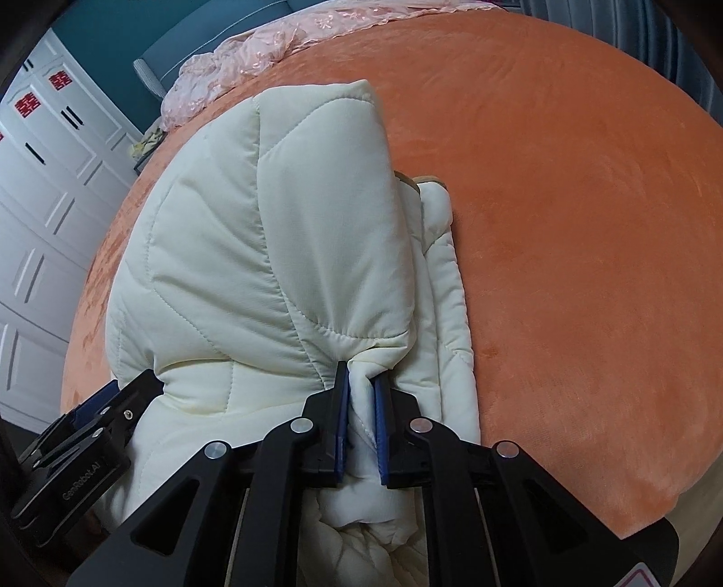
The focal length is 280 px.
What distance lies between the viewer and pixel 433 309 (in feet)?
0.422

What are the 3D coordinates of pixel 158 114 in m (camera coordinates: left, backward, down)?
(1.408, -1.191, -1.292)

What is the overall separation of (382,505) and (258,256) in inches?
4.11

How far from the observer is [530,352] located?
0.127m

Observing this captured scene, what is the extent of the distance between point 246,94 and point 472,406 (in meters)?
1.007

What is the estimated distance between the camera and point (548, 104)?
0.684 ft

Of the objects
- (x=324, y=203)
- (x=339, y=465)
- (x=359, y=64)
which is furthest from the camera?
(x=359, y=64)

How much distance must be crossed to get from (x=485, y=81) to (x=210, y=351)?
1.390ft

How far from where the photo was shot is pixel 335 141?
0.319 feet

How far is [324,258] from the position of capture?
4.15 inches

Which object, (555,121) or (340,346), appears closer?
(340,346)

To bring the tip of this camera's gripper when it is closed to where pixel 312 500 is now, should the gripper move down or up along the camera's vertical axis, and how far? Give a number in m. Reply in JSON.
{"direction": "down", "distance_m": 0.022}

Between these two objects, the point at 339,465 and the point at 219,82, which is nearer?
the point at 339,465

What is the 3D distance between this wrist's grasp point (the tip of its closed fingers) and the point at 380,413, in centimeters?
4.5

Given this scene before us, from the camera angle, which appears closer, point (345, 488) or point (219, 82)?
point (345, 488)

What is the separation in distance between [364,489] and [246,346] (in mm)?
74

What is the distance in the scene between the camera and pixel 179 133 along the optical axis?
0.842 m

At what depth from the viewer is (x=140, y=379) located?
0.381ft

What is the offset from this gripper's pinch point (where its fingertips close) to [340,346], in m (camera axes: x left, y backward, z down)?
(0.010, 0.020, -0.020)

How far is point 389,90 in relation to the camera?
0.314 metres

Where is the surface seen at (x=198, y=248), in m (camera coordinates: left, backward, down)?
(0.076, -0.110, -0.025)

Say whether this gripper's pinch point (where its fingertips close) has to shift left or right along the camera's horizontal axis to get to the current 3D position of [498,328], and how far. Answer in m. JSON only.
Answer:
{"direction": "right", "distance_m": 0.071}

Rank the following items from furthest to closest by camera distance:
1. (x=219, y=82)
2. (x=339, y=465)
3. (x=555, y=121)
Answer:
1. (x=219, y=82)
2. (x=555, y=121)
3. (x=339, y=465)

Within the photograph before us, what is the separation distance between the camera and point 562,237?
14.6 cm

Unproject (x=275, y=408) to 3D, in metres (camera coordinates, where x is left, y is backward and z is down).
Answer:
(0.036, -0.106, 0.043)

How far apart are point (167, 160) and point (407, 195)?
940mm

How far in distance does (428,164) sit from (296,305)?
177 mm
